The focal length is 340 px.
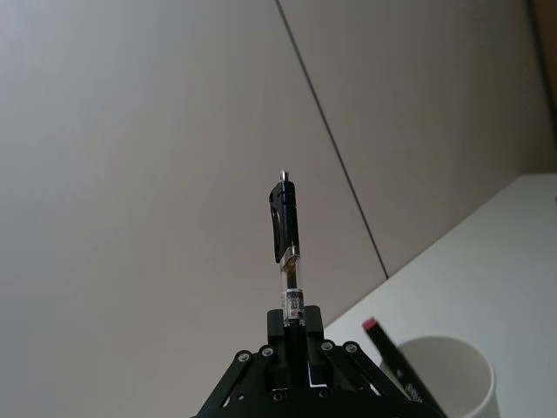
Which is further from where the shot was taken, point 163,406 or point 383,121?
point 383,121

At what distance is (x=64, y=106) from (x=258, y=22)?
0.933 ft

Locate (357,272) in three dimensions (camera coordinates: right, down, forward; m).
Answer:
(0.132, 0.116, 0.583)

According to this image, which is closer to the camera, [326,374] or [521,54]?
[326,374]

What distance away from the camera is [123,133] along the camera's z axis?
424 millimetres

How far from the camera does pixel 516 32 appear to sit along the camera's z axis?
73.2 cm

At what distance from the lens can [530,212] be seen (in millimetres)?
620

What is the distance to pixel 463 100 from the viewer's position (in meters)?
0.675

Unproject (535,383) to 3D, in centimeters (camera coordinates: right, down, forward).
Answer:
(25.5, 17.9, 33.9)

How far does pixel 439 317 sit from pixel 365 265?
14.8 cm

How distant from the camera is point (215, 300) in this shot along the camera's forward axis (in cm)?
48.0

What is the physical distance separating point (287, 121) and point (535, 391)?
0.431m

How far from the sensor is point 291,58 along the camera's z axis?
0.519 metres

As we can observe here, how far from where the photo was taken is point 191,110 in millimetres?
459

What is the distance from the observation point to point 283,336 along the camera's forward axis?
0.164m

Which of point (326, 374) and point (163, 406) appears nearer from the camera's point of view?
point (326, 374)

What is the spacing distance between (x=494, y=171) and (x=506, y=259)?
0.272m

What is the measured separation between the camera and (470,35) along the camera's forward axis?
674 millimetres

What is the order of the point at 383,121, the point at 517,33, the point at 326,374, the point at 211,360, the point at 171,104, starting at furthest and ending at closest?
the point at 517,33 > the point at 383,121 > the point at 211,360 > the point at 171,104 > the point at 326,374

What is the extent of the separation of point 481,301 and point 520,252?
0.417ft

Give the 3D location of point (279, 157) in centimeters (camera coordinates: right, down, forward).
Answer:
(0.0, -7.0, 51.5)

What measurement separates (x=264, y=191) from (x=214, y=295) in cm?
16.4

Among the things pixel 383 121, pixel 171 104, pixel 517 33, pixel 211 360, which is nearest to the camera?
pixel 171 104
